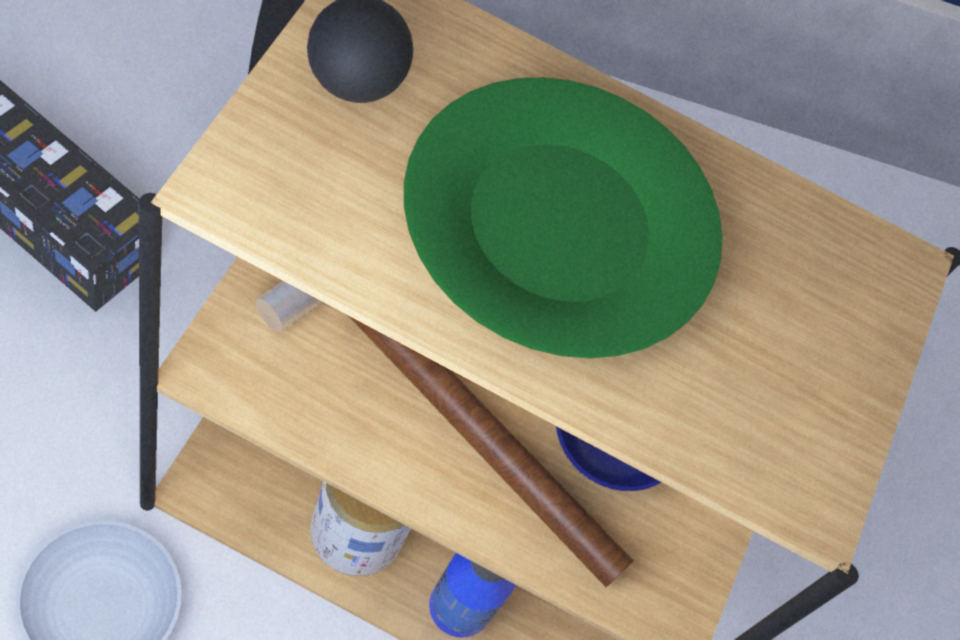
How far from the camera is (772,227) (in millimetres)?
773

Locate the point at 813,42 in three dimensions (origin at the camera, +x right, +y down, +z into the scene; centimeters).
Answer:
(35.0, -29.1, 144.1)

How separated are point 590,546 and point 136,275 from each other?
49.4 cm

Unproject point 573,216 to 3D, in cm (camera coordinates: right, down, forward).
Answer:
(5.1, -5.6, 74.2)

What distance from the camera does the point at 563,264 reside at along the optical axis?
72.6 cm

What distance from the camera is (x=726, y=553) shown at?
91.0 cm

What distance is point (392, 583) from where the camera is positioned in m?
1.074

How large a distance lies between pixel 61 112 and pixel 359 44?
23.69 inches

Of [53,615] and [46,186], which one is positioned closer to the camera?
[53,615]

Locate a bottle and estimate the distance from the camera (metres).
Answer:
[467, 597], 0.990 metres

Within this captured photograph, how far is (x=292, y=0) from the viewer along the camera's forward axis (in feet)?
3.499

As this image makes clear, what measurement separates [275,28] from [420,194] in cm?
40.5

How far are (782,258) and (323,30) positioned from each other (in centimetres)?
28.0

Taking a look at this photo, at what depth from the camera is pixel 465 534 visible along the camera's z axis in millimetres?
877

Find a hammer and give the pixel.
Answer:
(479, 436)

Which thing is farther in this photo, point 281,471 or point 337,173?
point 281,471

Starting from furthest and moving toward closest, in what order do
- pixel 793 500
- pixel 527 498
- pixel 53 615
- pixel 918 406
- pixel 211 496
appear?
pixel 918 406 > pixel 211 496 > pixel 53 615 > pixel 527 498 > pixel 793 500

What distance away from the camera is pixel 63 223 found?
1.091 m

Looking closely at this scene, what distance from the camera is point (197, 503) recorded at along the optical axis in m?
1.071
